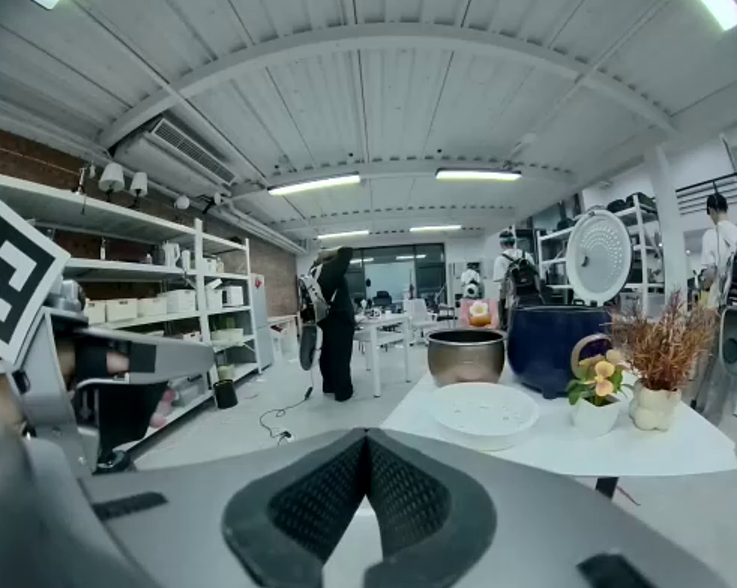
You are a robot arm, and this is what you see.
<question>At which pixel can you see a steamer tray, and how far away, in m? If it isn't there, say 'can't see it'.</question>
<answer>(485,410), 0.42 m</answer>
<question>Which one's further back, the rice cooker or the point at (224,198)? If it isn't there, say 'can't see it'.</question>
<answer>the point at (224,198)</answer>
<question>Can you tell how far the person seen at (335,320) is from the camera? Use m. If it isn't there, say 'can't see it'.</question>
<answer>2.06 m</answer>
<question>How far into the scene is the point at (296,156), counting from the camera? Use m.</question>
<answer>2.67 m</answer>
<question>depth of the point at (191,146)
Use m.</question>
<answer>1.73 m</answer>
